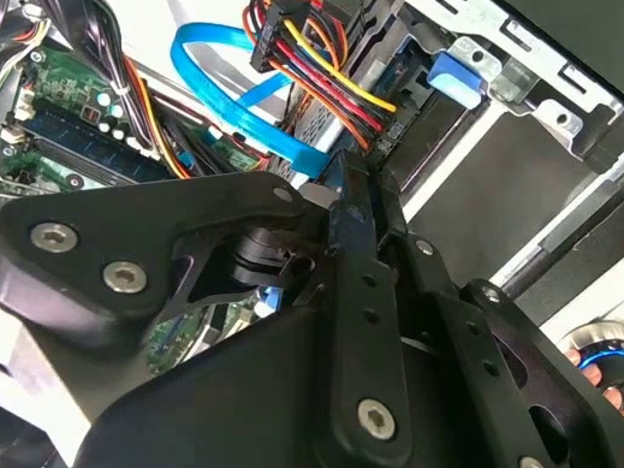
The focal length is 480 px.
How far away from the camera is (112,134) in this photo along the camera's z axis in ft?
0.97

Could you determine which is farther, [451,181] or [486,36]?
[451,181]

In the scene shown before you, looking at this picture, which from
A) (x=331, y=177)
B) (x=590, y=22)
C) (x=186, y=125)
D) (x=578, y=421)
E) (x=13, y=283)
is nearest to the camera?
(x=13, y=283)

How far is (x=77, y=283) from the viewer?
0.07 metres

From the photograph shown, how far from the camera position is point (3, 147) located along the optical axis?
313 millimetres

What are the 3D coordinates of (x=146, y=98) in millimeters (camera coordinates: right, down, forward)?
(-83, -68, 239)

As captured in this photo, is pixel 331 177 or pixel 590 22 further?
pixel 331 177

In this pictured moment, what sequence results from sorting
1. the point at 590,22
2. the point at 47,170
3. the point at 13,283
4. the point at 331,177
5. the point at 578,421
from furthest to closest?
the point at 47,170 > the point at 331,177 > the point at 590,22 > the point at 578,421 > the point at 13,283

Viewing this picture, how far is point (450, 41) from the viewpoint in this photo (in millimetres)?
136

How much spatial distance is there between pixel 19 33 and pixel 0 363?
23.5 centimetres

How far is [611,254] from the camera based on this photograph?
0.514ft

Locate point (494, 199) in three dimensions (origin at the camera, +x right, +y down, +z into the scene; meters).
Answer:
(0.086, -0.016, 0.221)

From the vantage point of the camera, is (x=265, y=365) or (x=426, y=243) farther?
(x=426, y=243)

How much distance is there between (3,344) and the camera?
2.90 inches

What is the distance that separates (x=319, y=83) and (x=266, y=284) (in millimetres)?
70

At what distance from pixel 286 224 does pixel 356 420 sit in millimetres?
55

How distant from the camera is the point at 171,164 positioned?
0.27 meters

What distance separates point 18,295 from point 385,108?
0.11m

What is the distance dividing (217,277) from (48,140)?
22.8cm

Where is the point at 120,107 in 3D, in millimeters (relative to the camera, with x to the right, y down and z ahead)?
(-116, -77, 289)

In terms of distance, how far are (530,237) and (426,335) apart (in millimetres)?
84

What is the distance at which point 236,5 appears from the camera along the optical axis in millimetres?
276

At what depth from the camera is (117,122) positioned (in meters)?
0.29
